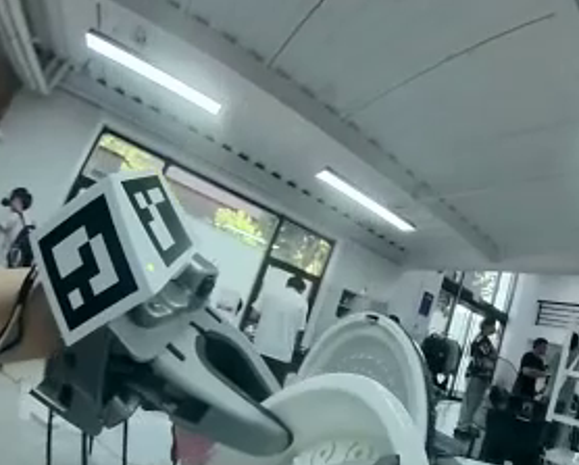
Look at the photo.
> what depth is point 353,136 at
2.78 meters.
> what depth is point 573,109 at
1.35 meters.
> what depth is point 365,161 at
2.83 meters.
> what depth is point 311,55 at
2.21 meters.
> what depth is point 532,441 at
1.37 meters.
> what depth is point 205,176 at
4.50 meters.
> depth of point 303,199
4.65 meters.
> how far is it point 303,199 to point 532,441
4.02 meters.
